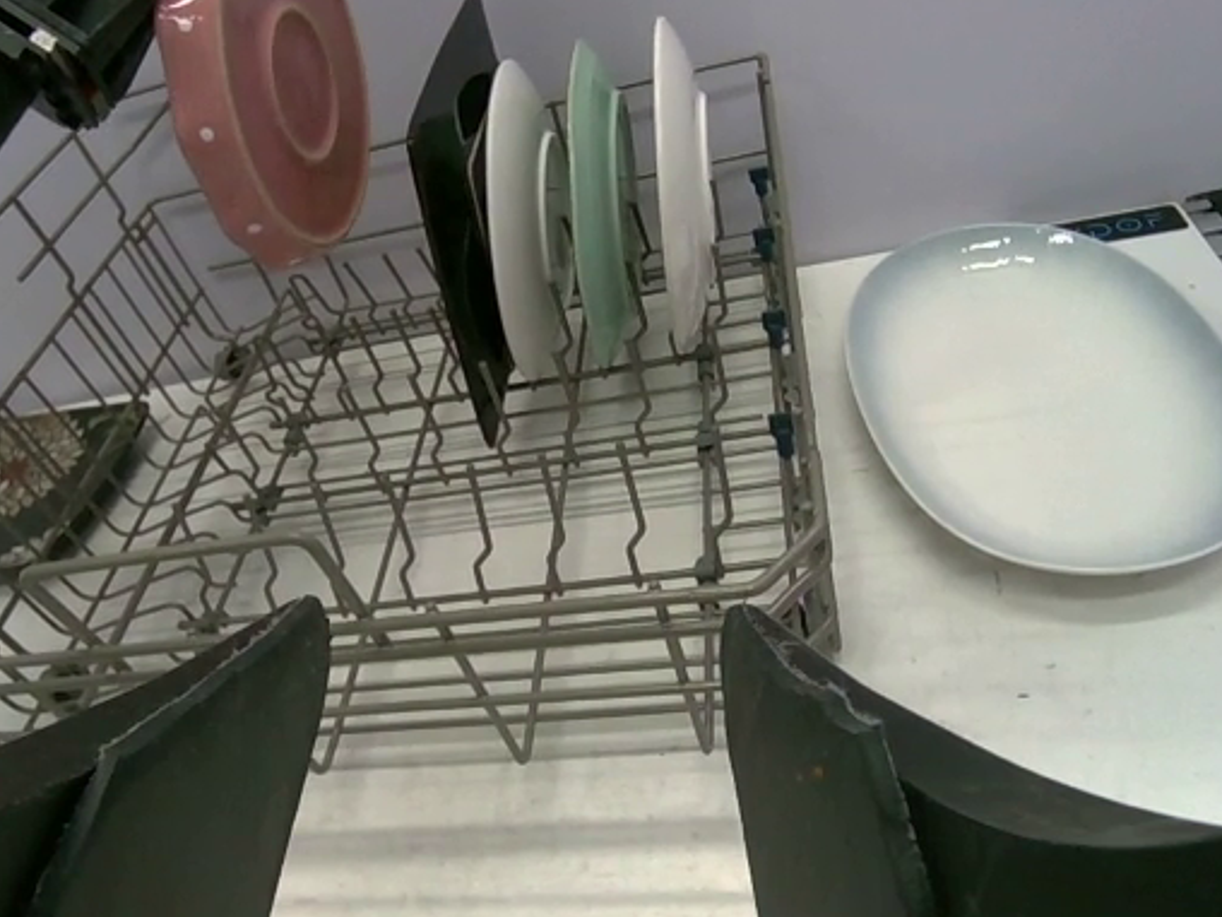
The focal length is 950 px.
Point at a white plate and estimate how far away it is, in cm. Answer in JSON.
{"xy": [1059, 410], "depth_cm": 54.3}
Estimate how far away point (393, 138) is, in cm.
69.8
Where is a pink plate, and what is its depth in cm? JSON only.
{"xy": [258, 39], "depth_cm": 44.0}
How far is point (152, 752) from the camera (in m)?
0.088
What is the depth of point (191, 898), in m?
0.096
